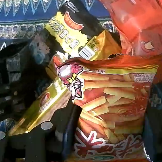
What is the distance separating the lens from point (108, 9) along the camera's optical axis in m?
0.13

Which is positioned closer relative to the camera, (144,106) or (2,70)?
(144,106)

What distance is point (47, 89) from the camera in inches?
6.89

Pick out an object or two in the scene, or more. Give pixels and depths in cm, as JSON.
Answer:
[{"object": "red bag", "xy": [141, 25], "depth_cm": 11.9}]

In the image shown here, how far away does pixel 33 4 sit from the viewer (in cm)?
22.7

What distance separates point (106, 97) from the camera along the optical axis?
88mm

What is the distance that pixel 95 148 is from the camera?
3.32 inches

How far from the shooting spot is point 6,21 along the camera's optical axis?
24.7 cm

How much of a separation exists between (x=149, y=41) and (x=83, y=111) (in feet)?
0.26

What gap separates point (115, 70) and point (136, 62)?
0.01m

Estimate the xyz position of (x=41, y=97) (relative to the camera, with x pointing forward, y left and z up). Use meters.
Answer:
(0.178, 0.045, -0.019)

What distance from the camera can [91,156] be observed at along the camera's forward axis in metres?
0.09

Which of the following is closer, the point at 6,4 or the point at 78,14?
the point at 78,14

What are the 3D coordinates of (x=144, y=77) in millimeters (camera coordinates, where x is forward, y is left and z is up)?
(91, -38, 2)

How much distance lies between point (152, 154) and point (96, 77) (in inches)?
2.05

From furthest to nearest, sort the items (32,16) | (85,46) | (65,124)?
(32,16) → (85,46) → (65,124)

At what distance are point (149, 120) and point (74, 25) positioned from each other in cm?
13.4

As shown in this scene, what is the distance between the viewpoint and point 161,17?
0.12 metres
